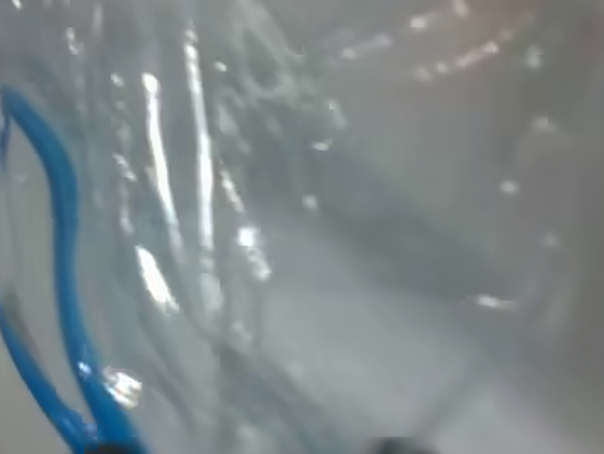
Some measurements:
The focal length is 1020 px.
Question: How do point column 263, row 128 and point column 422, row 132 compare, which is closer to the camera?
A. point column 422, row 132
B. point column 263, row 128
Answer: A

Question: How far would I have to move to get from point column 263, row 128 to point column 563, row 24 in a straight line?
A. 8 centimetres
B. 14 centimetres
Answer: A

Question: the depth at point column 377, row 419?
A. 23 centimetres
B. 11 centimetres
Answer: A

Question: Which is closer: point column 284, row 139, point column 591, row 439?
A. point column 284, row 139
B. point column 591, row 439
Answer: B

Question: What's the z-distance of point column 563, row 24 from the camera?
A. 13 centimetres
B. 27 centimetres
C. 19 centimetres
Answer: C

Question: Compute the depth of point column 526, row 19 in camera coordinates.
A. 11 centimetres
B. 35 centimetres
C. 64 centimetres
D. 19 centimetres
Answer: D

